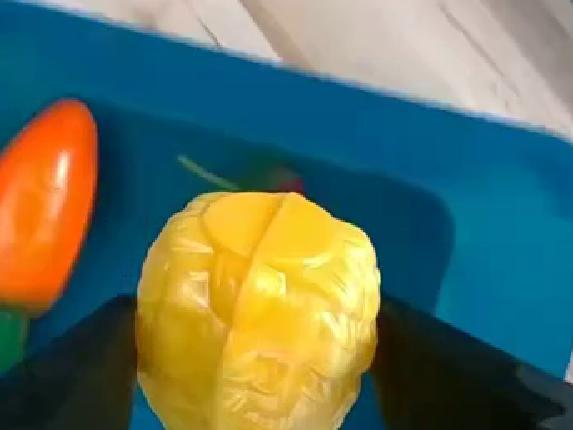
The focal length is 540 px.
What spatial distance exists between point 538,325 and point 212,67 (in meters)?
0.110

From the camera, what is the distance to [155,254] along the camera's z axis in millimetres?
96

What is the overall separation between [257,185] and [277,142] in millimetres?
17

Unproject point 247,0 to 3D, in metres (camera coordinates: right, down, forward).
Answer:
(-0.015, -0.080, 0.203)

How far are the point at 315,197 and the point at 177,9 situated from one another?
0.288ft

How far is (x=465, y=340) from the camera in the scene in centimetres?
8.7

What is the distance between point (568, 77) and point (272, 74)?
126mm

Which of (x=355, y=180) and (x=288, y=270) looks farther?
(x=355, y=180)

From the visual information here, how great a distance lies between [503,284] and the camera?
0.175 meters

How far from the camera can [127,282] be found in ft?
0.643

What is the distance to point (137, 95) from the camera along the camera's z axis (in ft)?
0.620

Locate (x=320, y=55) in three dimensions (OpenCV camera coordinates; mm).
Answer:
(12, -59, 205)

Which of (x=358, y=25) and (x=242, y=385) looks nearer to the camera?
(x=242, y=385)

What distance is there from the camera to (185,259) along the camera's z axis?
9.1 cm

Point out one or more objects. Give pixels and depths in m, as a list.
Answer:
- yellow lemon (259, 324): 0.087 m

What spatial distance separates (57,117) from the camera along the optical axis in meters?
0.171

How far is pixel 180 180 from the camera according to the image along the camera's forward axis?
199 millimetres

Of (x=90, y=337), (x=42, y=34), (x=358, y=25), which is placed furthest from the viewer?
(x=358, y=25)
